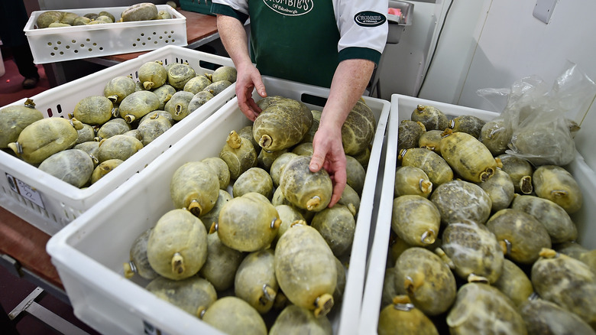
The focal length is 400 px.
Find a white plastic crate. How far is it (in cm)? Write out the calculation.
Location: (103, 35)
Edges: (30, 43), (186, 29)
Apparent span = √((186 - 30)² + (43 - 29)²) = 157 px
Real span ≈ 67.5 cm
Depth = focal length · real span / apparent span = 400 · 67.5 / 157 = 172.0 cm
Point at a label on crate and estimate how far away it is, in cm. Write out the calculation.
Location: (25, 190)
Edges: (6, 176), (44, 207)
Apparent span = √((44 - 6)² + (207 - 176)²) = 49 px
Real span ≈ 10.8 cm
Depth = focal length · real span / apparent span = 400 · 10.8 / 49 = 88.2 cm
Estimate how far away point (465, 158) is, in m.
0.999
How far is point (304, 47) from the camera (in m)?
1.280
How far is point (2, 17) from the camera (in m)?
2.453
